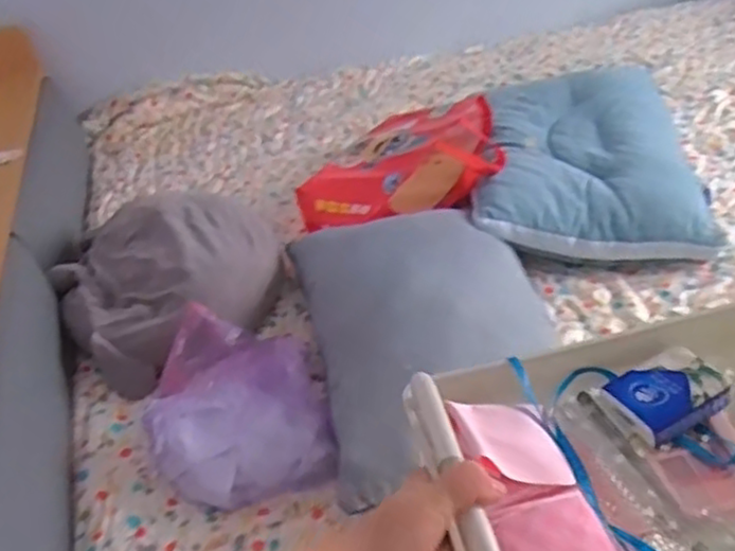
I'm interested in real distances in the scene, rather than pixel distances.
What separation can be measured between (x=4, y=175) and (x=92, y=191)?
0.981 ft

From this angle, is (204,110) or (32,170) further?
(204,110)

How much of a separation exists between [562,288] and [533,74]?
883mm

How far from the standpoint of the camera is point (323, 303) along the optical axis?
116.0cm

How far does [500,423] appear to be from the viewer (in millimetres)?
529

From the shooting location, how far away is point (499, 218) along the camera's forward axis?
130.1 cm

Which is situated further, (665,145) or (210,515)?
(665,145)

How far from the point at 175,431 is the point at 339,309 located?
0.297 meters

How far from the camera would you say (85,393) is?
1.188 m

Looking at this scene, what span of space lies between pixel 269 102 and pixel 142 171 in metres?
0.412

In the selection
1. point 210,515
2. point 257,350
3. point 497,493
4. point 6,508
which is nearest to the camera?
point 497,493

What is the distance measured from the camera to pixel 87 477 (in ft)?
3.521

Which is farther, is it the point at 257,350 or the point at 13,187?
the point at 13,187

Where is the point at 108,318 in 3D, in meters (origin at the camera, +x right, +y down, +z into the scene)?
(-0.427, 0.071, 1.217)

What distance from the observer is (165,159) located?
5.925 ft

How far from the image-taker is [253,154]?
1.832 metres

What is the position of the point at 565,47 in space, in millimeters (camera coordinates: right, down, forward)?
(565, -653, 2112)

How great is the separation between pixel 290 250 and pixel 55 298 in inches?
16.57

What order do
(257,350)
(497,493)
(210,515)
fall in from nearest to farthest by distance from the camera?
(497,493) → (210,515) → (257,350)

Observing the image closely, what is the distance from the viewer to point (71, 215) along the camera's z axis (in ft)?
4.863

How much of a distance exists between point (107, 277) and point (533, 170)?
0.809 metres

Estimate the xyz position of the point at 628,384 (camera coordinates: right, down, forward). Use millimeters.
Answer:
(195, 81, 552)

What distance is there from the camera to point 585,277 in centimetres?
132.5
